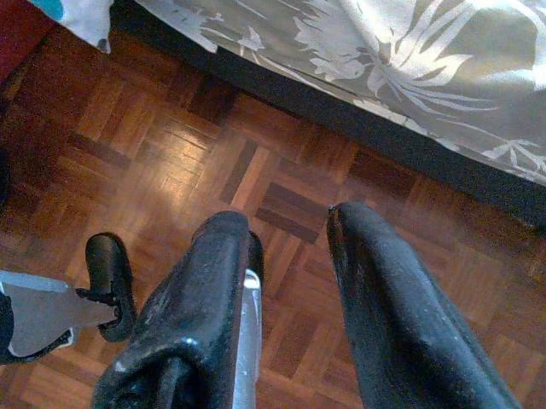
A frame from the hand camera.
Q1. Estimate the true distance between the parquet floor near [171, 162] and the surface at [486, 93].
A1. 21.2 inches

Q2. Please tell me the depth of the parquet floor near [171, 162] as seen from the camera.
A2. It's roughly 26.3 inches from the lens.

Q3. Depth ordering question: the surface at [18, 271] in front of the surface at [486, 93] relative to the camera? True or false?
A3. false

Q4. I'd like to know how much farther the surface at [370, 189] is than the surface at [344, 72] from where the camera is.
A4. The gap is 12.6 inches.

